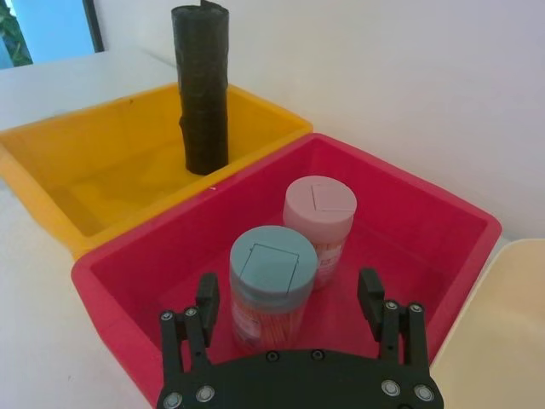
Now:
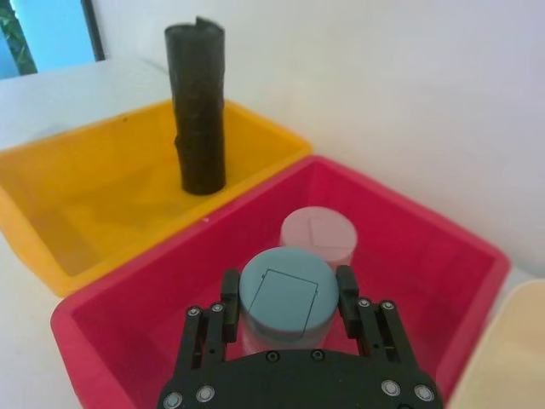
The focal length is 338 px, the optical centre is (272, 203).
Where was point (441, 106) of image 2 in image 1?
[435, 86]
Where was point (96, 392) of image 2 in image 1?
[117, 333]
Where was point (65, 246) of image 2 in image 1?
[74, 221]
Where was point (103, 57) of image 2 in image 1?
[102, 48]
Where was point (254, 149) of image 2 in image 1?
[255, 130]
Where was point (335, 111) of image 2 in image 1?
[334, 94]
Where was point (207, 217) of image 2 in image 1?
[213, 187]
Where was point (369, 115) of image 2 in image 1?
[366, 97]
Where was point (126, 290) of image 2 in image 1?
[139, 251]
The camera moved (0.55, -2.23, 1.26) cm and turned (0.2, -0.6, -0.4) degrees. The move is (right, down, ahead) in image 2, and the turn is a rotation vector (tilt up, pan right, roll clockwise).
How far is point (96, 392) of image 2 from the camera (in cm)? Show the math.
In image 1: (117, 333)
Lens distortion: small
With the camera's turn undone = (117, 333) rotated by (-0.2, 0.6, 0.4) degrees = (120, 333)
Disparity in y = 333 - 392 = -59 px
Pixels from centre = 333 - 203 = 130 px
Depth = (focal length * move down - pixels from centre * move ahead) / disparity = (338 * (-2.23) - 130 * 1.26) / (-59) = (-753.74 - 163.8) / (-59) = -917.54 / (-59) = 15.6 cm
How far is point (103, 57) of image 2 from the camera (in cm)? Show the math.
In image 1: (102, 48)
Lens distortion: small
With the camera's turn undone = (102, 48) rotated by (-0.2, 0.6, 0.4) degrees = (108, 49)
Disparity in y = 49 - 57 = -8 px, too small to triangulate
Estimated depth ~ 78.1 cm
